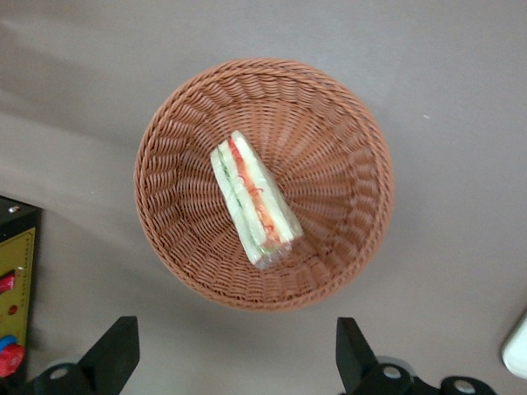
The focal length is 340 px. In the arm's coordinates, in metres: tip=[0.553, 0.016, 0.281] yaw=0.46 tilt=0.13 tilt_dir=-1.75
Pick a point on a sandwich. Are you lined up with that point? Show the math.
Sandwich: at (254, 201)
Where the gripper would land: (265, 220)
Error right in the image ≈ -0.012 m
Error up in the image ≈ 0.015 m
Image right, in the arm's axes = (cos(yaw), sin(yaw)) = (cos(0.46), sin(0.46)) = (0.896, 0.444)
Image up, in the arm's axes = (-sin(yaw), cos(yaw)) = (-0.444, 0.896)
Move = error right · image right + error up · image up = -0.012 · (0.896, 0.444) + 0.015 · (-0.444, 0.896) = (-0.017, 0.008) m
Goal = tip + move = (0.553, 0.016) + (-0.017, 0.008) = (0.536, 0.024) m
Length of the move = √((-0.017)² + 0.008²) = 0.019 m
Lined up (within 0.02 m)? 0.019 < 0.02, so yes
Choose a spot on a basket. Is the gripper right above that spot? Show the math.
Basket: at (349, 175)
Where the gripper would land: (265, 220)
Error right in the image ≈ 0.095 m
Error up in the image ≈ 0.027 m
Image right, in the arm's axes = (cos(yaw), sin(yaw)) = (cos(0.46), sin(0.46)) = (0.896, 0.444)
Image up, in the arm's axes = (-sin(yaw), cos(yaw)) = (-0.444, 0.896)
Move = error right · image right + error up · image up = 0.095 · (0.896, 0.444) + 0.027 · (-0.444, 0.896) = (0.073, 0.066) m
Goal = tip + move = (0.553, 0.016) + (0.073, 0.066) = (0.626, 0.082) m
Length of the move = √(0.073² + 0.066²) = 0.098 m
Lined up (within 0.02 m)? 0.098 ≥ 0.02, so no
